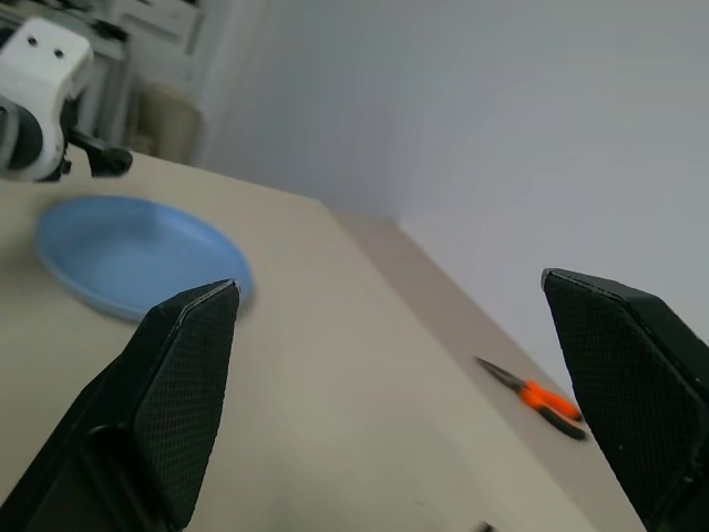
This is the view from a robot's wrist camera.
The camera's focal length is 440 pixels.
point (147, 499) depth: 0.062 m.
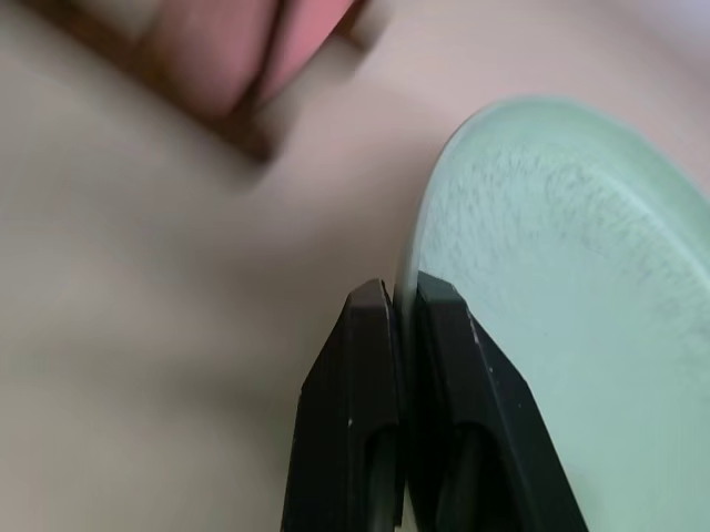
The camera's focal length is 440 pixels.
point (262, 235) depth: 0.155 m.
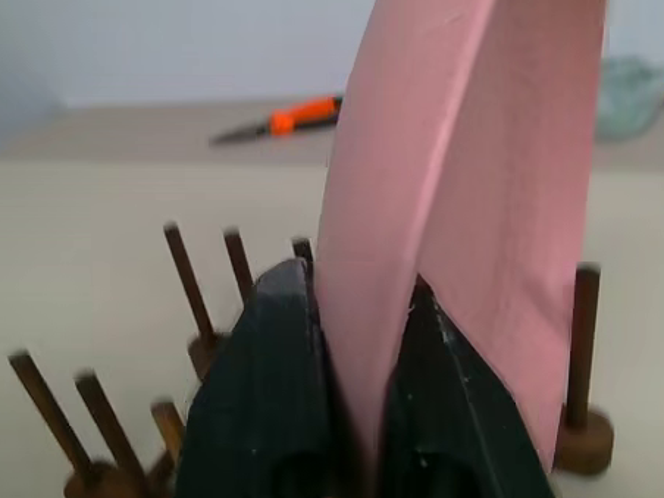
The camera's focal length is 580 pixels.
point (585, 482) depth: 0.236 m.
